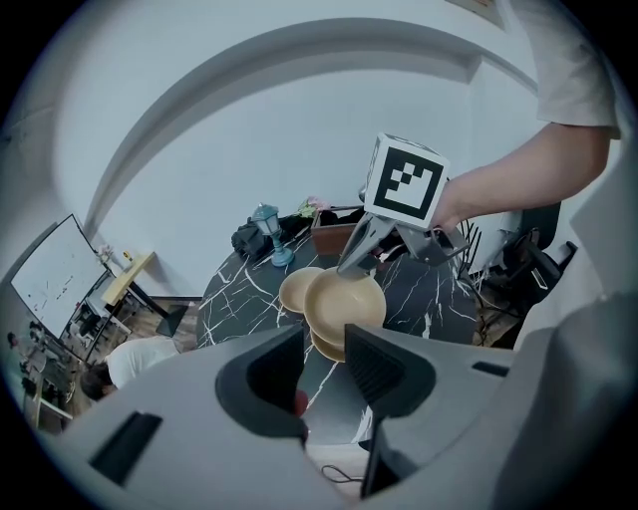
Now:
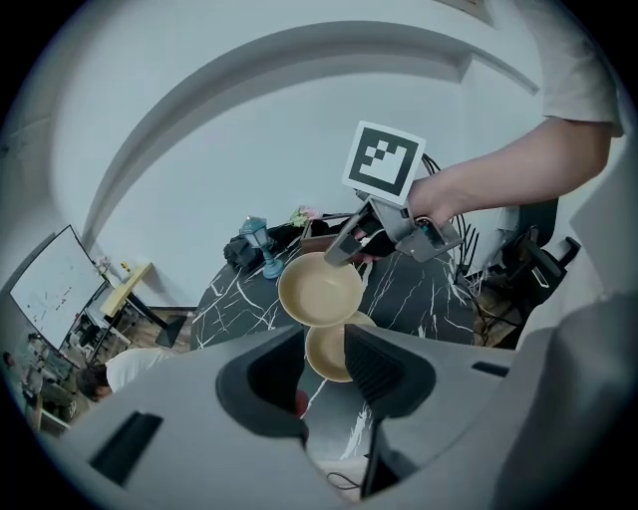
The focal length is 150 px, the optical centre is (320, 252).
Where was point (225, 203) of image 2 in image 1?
[232, 193]
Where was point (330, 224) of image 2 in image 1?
[339, 215]
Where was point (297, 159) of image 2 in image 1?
[307, 151]
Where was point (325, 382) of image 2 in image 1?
[336, 364]
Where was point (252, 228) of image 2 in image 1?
[264, 215]
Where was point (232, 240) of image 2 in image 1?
[240, 228]
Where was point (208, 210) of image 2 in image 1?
[215, 199]
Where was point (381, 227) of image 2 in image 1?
moved
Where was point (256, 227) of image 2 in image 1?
[268, 214]
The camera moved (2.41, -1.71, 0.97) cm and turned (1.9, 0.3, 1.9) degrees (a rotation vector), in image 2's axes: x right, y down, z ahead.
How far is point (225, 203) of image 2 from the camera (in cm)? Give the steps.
In image 1: (232, 193)
Lens distortion: too large to triangulate
Estimated depth ≈ 68.7 cm
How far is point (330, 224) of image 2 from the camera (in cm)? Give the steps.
In image 1: (339, 215)
Lens distortion: small
Without the rotation = (339, 215) rotated by (-1.9, -0.3, -1.9) degrees = (337, 220)
Parallax in x = 337 - 330 = 7 px, too small to triangulate
Estimated depth ≈ 48.0 cm
